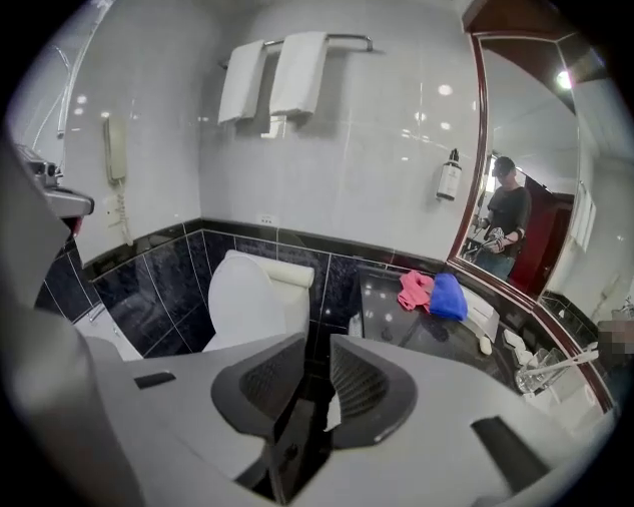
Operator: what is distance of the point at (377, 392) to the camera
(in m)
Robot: 0.058 m.
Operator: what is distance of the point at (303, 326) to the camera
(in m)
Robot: 0.642 m.
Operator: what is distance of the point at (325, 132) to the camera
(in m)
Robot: 0.432 m.
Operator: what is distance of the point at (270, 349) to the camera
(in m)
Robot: 0.080 m.
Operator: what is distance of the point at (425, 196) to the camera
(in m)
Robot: 0.440 m.
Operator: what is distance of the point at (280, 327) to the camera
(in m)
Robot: 0.481 m.
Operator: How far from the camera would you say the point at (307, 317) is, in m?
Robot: 0.703 m.
